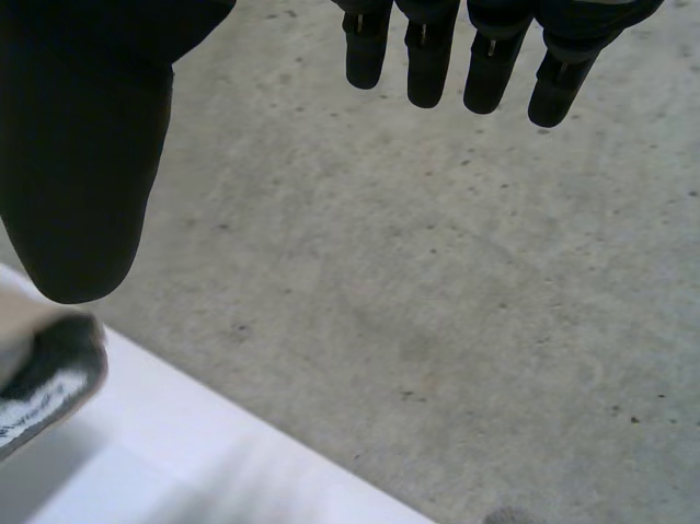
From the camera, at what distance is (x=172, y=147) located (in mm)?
502

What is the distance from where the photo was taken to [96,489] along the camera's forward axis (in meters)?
0.257

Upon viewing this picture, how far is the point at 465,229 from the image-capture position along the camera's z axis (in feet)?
1.604

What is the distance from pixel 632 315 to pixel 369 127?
0.364 meters

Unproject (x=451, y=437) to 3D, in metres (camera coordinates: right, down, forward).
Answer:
(0.114, 0.196, 0.483)

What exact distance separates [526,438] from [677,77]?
0.444 meters

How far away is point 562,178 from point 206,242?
41.3 cm

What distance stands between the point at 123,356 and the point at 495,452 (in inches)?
16.37

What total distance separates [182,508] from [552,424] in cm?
39.1

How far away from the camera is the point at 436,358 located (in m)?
0.486

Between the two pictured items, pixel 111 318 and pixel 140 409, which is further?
pixel 111 318

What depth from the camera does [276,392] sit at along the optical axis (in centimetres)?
49.0

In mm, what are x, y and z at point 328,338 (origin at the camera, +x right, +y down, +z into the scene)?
(-25, 87, 490)

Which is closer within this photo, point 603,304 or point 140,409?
point 140,409

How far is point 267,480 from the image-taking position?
14.55 inches

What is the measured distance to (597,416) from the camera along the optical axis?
47.9cm

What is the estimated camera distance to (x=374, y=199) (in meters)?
0.493

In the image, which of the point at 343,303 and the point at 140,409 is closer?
the point at 140,409

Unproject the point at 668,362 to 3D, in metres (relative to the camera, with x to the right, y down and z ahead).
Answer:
(0.355, 0.112, 0.479)

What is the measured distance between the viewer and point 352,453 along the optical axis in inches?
19.12

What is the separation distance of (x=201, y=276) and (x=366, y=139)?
0.247 m
